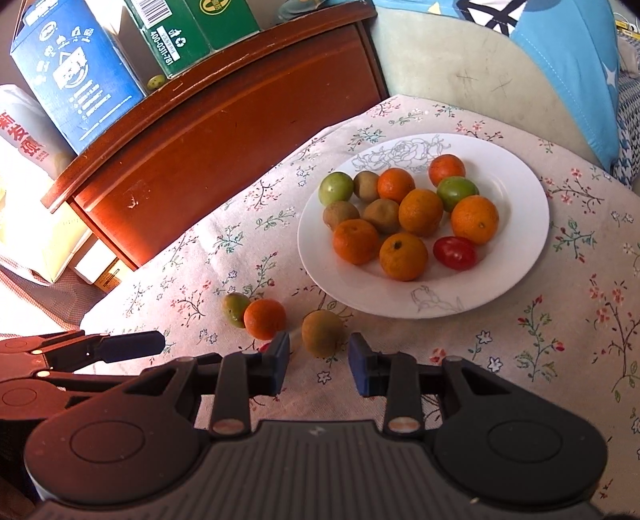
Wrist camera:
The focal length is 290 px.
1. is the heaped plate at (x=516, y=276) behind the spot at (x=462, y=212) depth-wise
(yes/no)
no
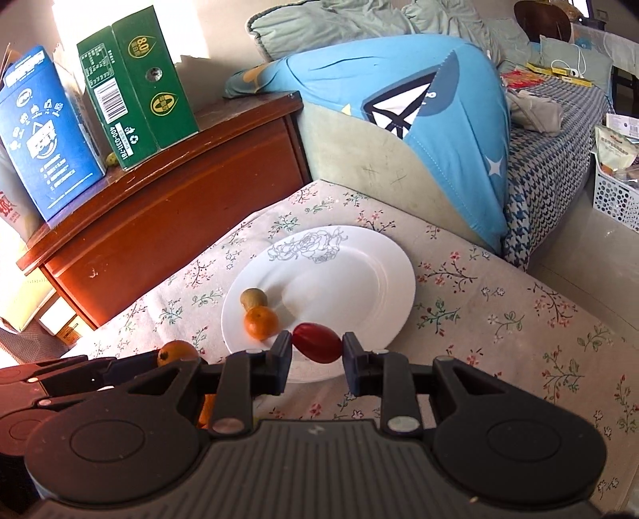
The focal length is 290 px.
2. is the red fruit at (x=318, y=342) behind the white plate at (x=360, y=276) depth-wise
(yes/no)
no
